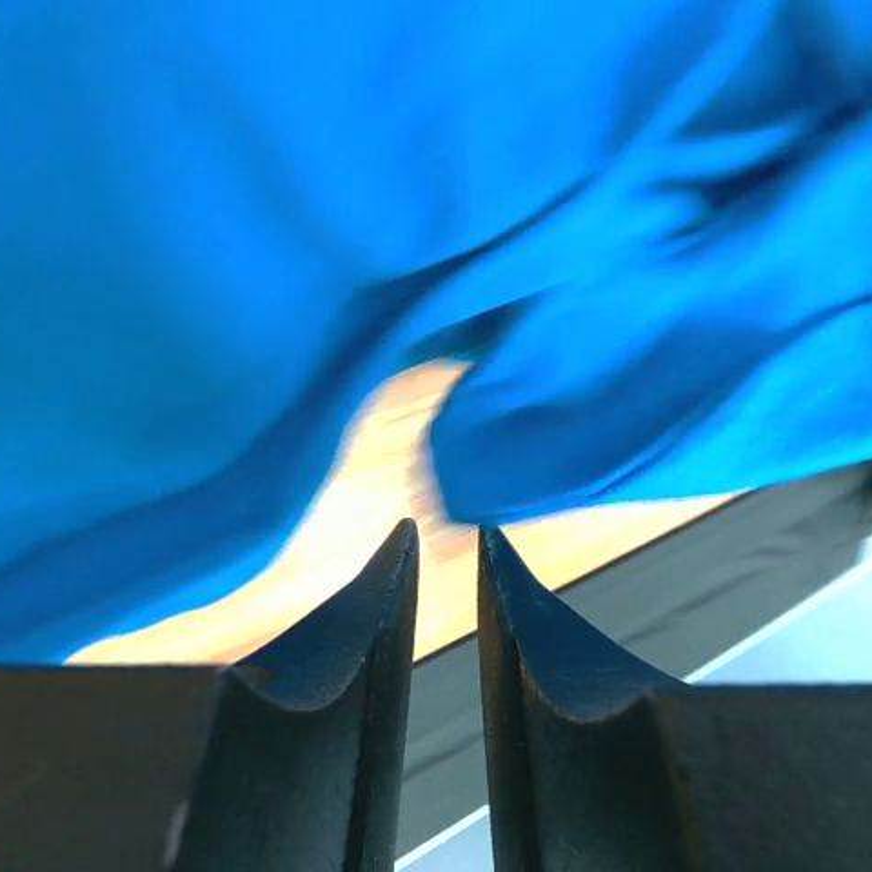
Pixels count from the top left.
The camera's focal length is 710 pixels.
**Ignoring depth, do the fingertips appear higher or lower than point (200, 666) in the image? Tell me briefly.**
The fingertips are higher in the image.

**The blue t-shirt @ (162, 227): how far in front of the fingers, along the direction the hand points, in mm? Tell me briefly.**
42 millimeters forward.

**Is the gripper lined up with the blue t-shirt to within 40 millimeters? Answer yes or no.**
no

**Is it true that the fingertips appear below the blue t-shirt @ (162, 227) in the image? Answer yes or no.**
Yes.

